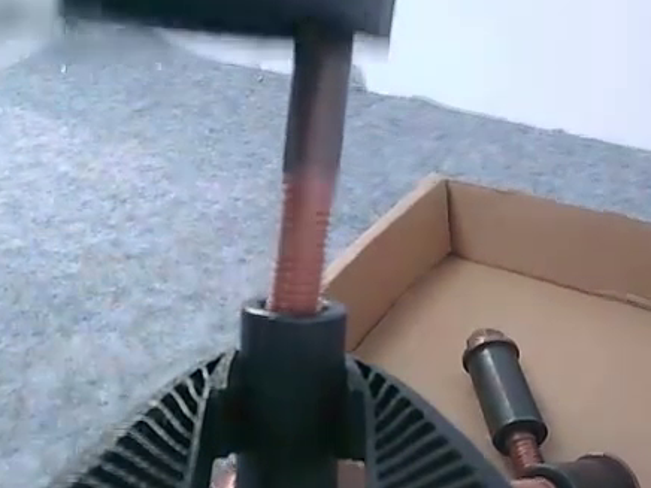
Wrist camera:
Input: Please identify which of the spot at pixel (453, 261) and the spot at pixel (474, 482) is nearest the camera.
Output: The spot at pixel (474, 482)
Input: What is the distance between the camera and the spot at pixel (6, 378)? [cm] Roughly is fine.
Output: 27 cm
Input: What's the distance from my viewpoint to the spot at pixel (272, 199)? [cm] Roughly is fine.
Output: 38 cm
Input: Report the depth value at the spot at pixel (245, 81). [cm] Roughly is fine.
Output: 55 cm
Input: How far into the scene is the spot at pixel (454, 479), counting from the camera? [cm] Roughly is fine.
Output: 9 cm
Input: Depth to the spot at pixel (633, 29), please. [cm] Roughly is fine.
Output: 38 cm
